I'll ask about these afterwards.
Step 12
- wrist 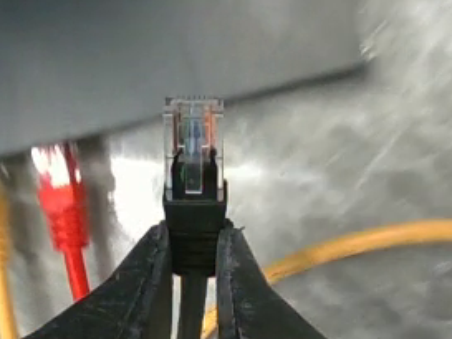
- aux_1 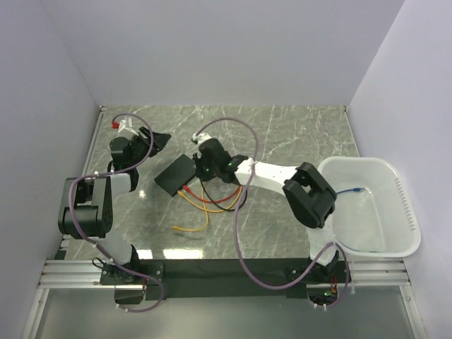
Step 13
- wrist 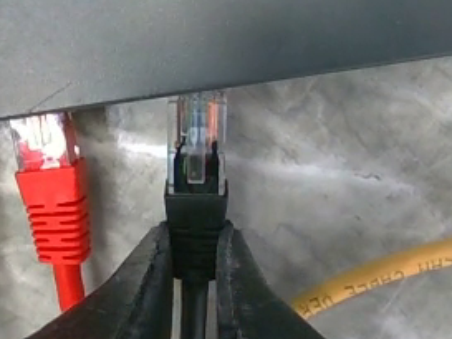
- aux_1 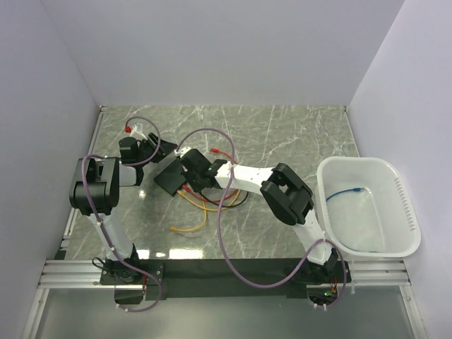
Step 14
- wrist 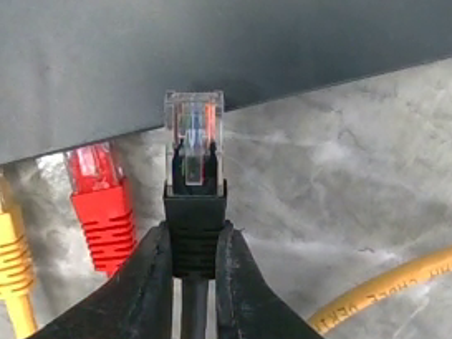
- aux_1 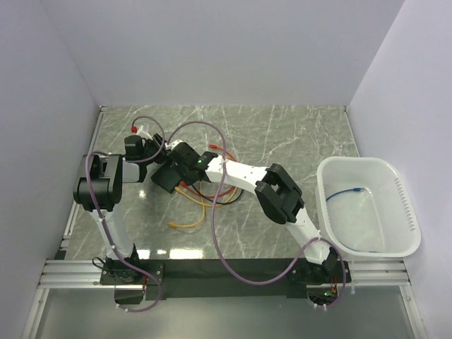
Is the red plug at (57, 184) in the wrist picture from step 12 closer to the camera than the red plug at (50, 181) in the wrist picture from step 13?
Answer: no
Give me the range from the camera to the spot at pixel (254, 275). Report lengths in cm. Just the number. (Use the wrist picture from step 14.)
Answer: 11.2
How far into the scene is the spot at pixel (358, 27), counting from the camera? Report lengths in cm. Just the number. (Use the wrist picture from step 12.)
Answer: 17.6
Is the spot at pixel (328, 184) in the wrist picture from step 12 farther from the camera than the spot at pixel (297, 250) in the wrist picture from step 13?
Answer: yes
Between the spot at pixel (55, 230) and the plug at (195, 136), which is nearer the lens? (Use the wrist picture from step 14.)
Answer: plug at (195, 136)
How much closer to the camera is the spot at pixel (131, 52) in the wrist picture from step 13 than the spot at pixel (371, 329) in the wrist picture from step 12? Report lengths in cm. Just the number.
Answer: 8.4
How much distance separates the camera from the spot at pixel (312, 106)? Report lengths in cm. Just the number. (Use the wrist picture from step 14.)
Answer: 17.0
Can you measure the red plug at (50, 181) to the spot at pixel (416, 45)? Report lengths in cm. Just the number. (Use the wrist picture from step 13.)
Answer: 7.8
